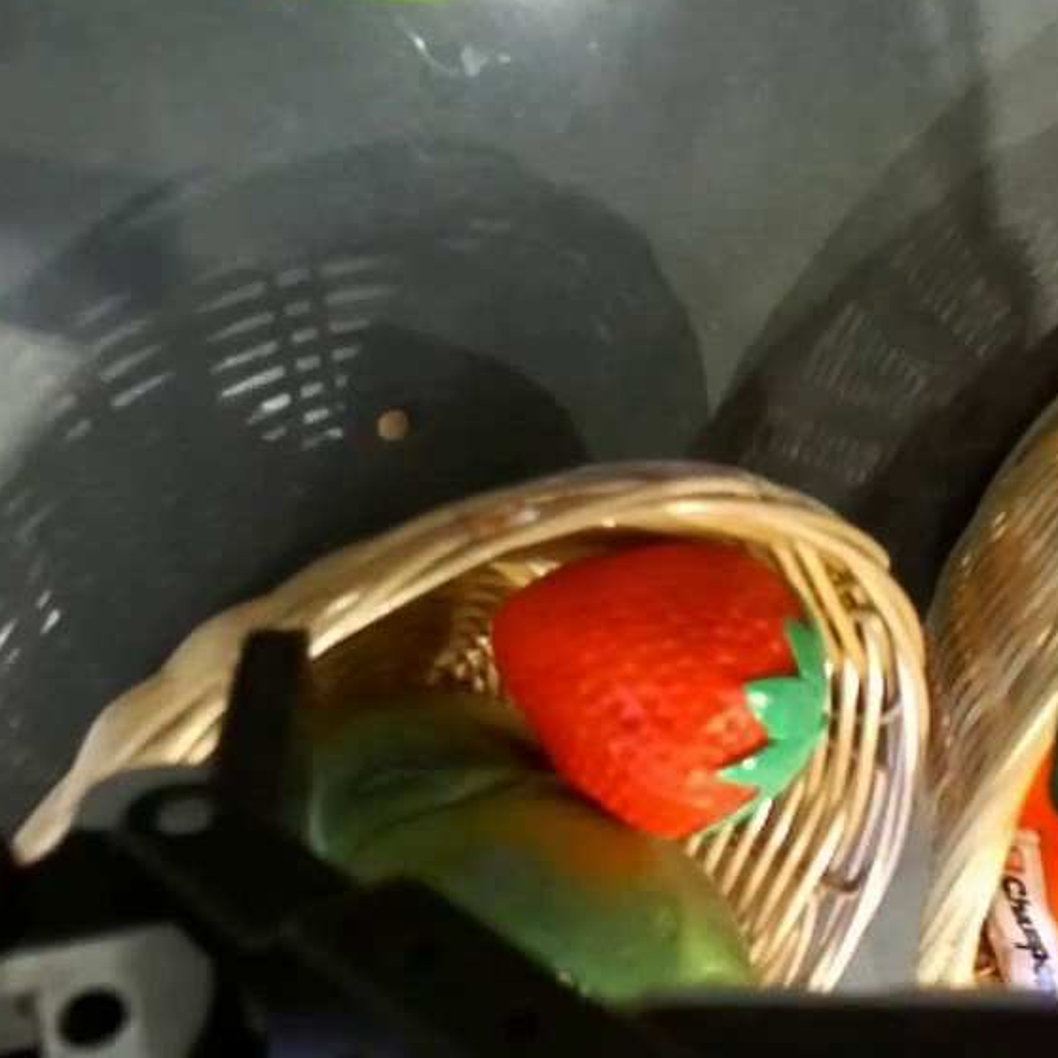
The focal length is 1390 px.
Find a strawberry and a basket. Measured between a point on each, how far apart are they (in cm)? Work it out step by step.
Strawberry: at (656, 649), depth ≈ 20.1 cm
Basket: at (397, 596), depth ≈ 18.0 cm
Offset across the image ≈ 3.8 cm
Depth offset = 20.1 − 18.0 = 2.1 cm
Distance = √(offset across the image² + depth offset²) = √(3.8² + 2.1²) = 4.3 cm
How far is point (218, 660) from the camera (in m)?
0.182
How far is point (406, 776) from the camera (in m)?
0.211
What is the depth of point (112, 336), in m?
0.206
